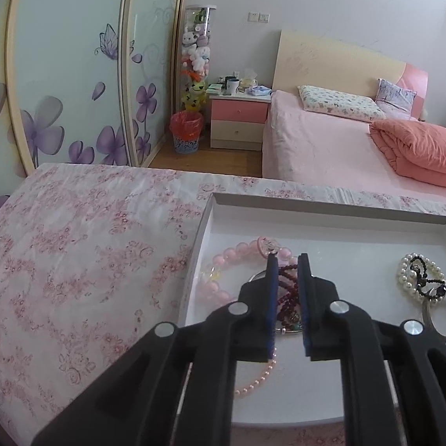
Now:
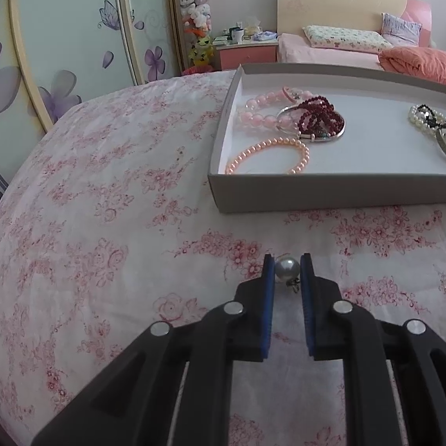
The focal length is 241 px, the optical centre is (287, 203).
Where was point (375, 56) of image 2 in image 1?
[366, 126]
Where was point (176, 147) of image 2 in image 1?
[133, 307]
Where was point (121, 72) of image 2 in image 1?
[110, 106]
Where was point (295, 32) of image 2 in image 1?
[290, 90]
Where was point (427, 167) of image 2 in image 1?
hidden
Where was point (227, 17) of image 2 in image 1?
[226, 62]
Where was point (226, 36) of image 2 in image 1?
[221, 84]
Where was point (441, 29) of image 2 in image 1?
[435, 96]
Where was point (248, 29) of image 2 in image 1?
[244, 80]
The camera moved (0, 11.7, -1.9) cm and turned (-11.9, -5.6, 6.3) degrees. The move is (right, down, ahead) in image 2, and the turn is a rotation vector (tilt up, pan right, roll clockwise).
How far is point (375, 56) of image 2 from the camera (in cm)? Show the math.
Same point in image 1: (366, 126)
Lens distortion: too large to triangulate
Estimated depth ≈ 139.7 cm
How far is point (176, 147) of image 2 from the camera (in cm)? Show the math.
Same point in image 1: (133, 307)
Lens distortion: too large to triangulate
Estimated depth ≈ 20.5 cm
